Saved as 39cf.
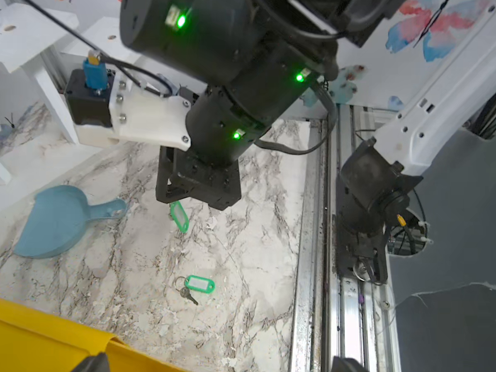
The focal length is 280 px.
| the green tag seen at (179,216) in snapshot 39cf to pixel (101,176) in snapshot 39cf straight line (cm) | 27 |
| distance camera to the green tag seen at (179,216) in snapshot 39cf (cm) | 38 |
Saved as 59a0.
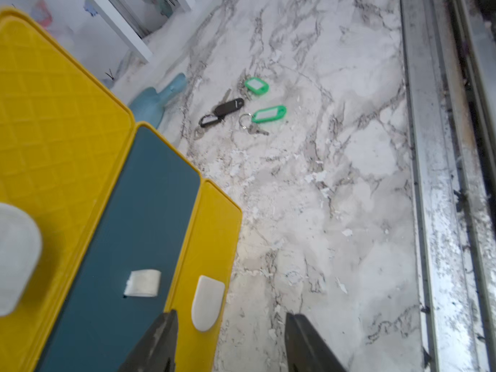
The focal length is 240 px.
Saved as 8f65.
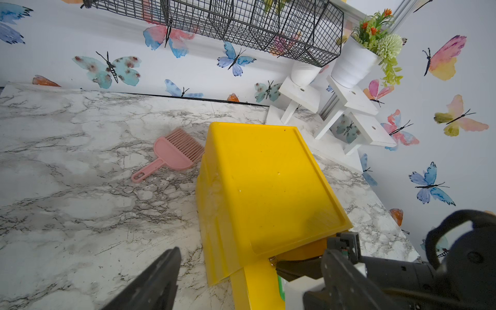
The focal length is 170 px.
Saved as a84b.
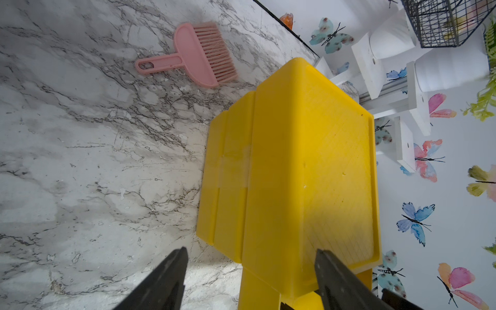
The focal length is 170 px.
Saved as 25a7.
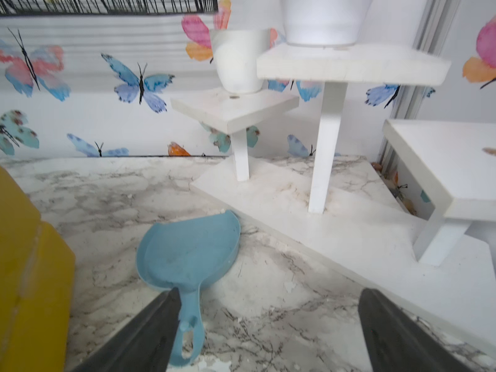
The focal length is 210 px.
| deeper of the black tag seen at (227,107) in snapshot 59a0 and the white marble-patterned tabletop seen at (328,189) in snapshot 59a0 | black tag |
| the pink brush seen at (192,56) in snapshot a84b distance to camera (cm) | 34 |
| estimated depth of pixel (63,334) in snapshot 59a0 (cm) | 11 |
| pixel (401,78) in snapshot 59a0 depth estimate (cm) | 26 |
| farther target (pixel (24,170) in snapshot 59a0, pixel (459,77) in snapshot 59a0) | pixel (459,77) in snapshot 59a0 |
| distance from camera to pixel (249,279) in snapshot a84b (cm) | 17 |
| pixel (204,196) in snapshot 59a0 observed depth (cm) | 20 |
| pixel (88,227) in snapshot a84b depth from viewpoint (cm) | 23 |
